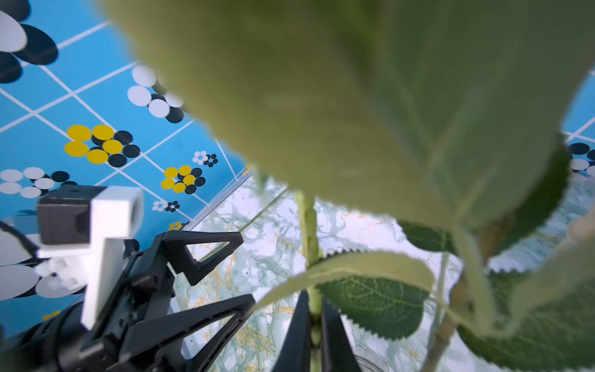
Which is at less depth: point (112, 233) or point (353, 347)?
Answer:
point (112, 233)
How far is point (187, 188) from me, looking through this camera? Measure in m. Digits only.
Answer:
0.545
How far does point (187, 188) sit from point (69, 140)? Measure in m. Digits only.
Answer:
0.226
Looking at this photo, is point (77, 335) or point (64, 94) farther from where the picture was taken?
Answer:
point (64, 94)
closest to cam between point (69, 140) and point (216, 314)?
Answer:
point (216, 314)
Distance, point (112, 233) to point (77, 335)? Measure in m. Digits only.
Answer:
0.067
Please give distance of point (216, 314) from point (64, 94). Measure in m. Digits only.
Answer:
0.419
